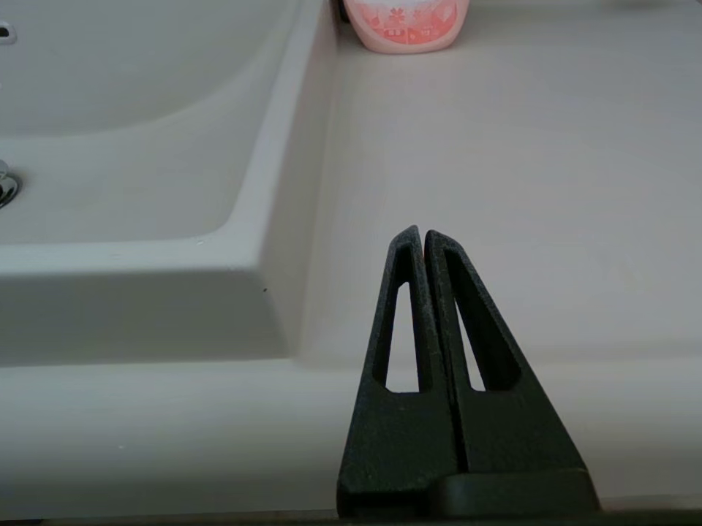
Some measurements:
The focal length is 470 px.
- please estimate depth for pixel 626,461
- 0.16 m
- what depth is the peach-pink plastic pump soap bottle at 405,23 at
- 0.38 m
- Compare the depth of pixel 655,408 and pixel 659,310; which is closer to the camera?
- Pixel 655,408
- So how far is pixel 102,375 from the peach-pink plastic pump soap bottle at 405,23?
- 0.33 m
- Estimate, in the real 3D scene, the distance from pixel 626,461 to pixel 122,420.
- 0.19 m
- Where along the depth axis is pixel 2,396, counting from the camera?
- 0.20 m
